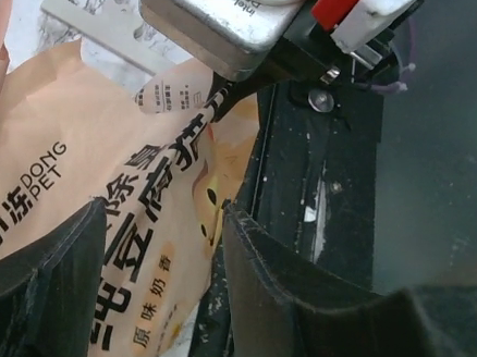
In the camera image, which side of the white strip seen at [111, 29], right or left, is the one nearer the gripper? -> Right.
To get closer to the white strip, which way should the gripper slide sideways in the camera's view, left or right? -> Left.
